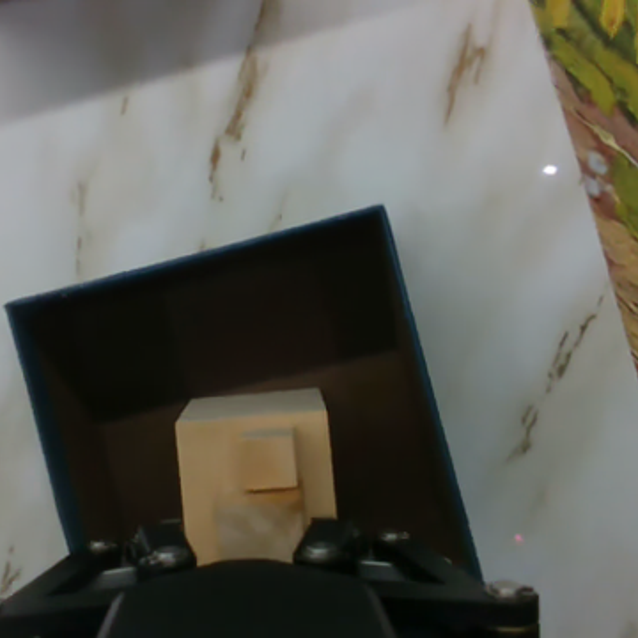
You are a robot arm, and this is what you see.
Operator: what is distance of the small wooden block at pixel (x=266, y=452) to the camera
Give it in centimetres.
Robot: 29 cm or so.
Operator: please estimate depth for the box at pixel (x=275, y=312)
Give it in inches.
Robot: The camera is 14 in from the box at pixel (x=275, y=312).
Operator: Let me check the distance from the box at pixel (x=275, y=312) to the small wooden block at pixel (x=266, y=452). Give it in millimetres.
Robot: About 90 mm, straight-line.
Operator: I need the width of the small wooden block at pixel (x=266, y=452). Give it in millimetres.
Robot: 21 mm or so.
